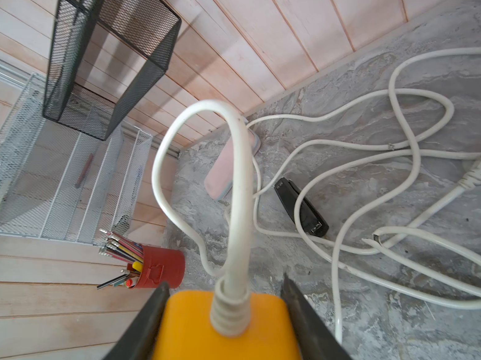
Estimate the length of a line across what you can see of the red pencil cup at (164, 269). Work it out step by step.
Physical size ≈ 10.6 cm
Edge pixels: (143, 266), (184, 273)
Apparent size = sqrt((184 - 143)^2 + (273 - 266)^2) = 42 px
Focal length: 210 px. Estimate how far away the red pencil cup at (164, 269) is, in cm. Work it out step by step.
Depth = focal length * physical size / apparent size = 210 * 10.6 / 42 = 53.0 cm
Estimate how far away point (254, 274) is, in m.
0.383
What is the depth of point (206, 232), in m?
0.527
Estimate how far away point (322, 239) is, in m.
0.308
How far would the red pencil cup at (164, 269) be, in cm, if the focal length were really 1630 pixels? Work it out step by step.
Depth = focal length * physical size / apparent size = 1630 * 10.6 / 42 = 411.4 cm
